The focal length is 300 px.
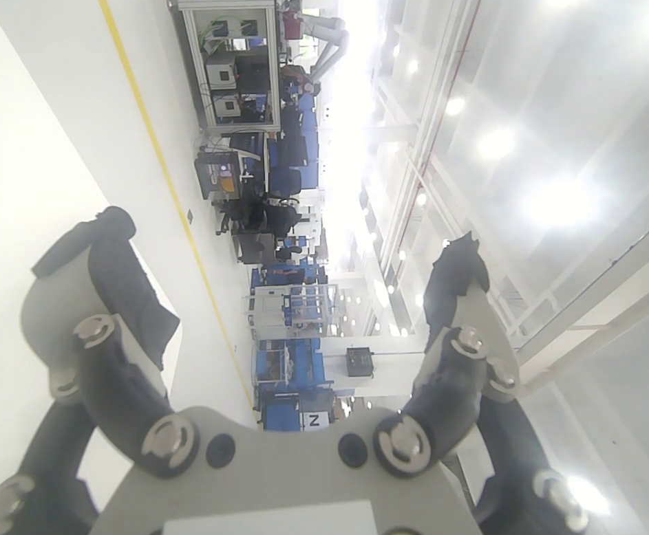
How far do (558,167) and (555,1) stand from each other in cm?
185.6

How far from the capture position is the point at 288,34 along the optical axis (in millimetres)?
2940

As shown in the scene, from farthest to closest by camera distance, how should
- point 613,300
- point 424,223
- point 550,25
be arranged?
1. point 424,223
2. point 613,300
3. point 550,25

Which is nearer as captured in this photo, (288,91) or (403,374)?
(288,91)

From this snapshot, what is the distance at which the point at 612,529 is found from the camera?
4173mm

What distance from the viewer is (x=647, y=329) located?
157.97 inches

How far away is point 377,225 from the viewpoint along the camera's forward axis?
7.29 m

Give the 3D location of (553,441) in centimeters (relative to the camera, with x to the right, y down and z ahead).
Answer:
(324.4, 243.2, 513.3)

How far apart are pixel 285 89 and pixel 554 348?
5.19 meters

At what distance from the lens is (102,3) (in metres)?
1.42

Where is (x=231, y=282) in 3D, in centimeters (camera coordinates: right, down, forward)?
(-140.4, 18.4, 448.7)

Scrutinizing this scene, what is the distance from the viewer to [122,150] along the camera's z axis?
167.4 centimetres

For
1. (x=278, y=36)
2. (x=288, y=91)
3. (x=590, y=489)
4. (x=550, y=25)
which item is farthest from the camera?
(x=590, y=489)

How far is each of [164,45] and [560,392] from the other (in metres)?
6.60

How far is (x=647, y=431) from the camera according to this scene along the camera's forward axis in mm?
4129

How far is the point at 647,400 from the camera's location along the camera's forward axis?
4.10m

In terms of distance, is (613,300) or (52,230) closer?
(52,230)

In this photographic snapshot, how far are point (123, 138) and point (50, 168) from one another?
5.496 feet

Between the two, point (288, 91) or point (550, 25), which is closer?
point (288, 91)

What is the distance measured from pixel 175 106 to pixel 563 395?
6314 millimetres

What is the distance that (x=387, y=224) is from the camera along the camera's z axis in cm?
730.2

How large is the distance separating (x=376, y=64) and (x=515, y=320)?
17.486 ft

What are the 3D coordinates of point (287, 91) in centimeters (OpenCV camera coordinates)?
(-42.1, -197.4, 317.0)
